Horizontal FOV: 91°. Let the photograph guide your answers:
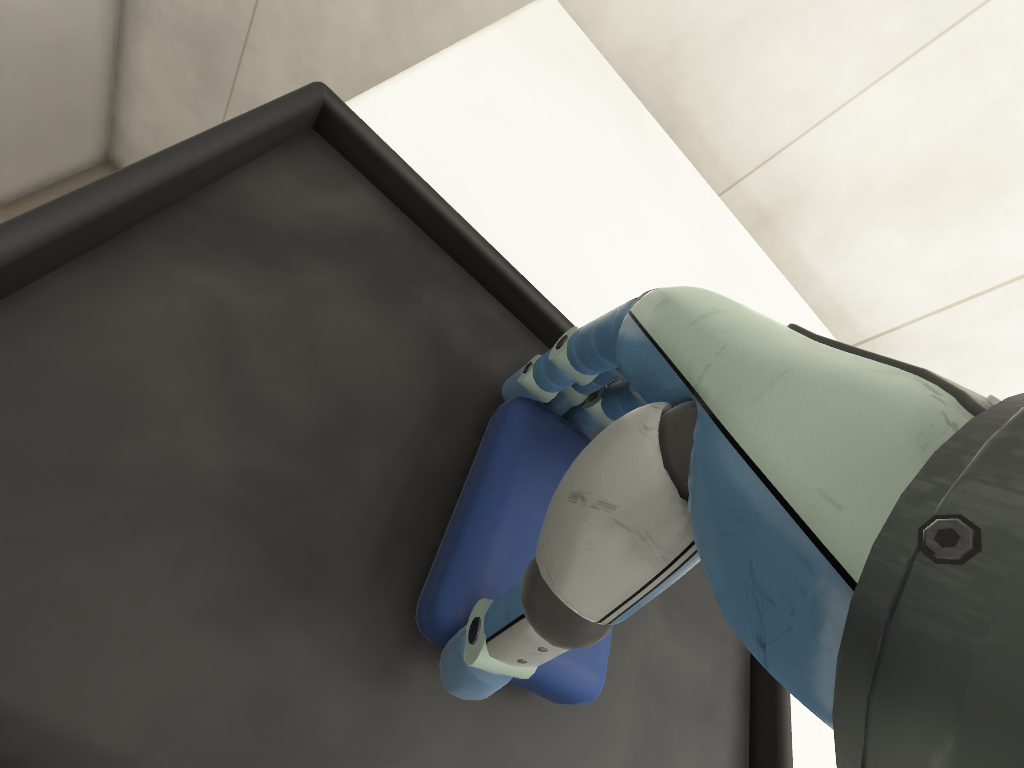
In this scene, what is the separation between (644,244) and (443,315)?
0.26 metres

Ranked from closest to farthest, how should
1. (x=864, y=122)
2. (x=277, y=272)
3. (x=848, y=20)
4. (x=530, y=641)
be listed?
1. (x=530, y=641)
2. (x=277, y=272)
3. (x=848, y=20)
4. (x=864, y=122)

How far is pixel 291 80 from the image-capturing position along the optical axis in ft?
2.39

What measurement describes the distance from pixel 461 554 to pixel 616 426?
0.07m

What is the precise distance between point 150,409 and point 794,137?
674 mm

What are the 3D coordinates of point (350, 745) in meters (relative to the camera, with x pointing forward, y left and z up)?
(0.120, 0.039, -0.086)

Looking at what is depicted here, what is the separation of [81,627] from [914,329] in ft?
2.81

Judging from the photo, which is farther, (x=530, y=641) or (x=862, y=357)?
(x=530, y=641)

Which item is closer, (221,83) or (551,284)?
(551,284)

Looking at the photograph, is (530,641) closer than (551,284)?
Yes

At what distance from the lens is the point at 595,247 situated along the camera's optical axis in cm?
34.6

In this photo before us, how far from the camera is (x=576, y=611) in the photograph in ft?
0.28

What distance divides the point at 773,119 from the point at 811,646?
666 mm

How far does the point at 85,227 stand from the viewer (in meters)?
0.12

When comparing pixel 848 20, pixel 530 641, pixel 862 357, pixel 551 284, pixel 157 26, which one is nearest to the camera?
pixel 862 357

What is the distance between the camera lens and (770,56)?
20.92 inches

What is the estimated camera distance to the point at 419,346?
0.18 metres

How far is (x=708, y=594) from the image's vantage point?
228 millimetres

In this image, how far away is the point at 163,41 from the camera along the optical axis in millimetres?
754

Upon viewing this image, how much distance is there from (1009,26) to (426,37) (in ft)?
1.96

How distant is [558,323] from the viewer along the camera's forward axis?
0.710ft

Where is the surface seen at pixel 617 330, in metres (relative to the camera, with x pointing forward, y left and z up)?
(0.124, -0.026, 0.013)

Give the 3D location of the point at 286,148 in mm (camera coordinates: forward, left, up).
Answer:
(180, 81, 84)
